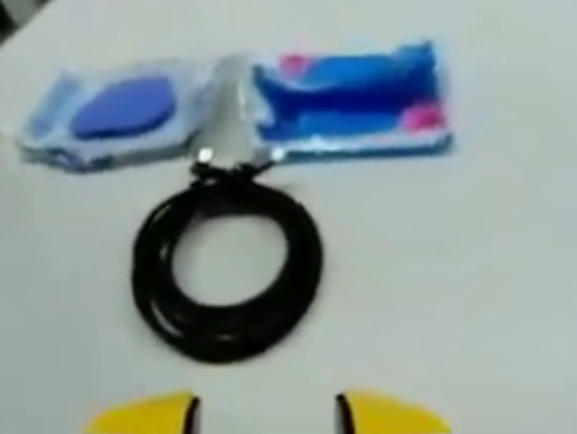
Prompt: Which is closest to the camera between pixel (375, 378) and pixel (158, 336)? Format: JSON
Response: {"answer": "pixel (375, 378)"}

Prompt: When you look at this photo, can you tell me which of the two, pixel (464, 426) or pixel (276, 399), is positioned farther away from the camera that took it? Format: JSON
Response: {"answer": "pixel (276, 399)"}

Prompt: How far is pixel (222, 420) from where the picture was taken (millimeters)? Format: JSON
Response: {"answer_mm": 185}

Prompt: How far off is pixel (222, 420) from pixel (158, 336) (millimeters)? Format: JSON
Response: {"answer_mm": 59}

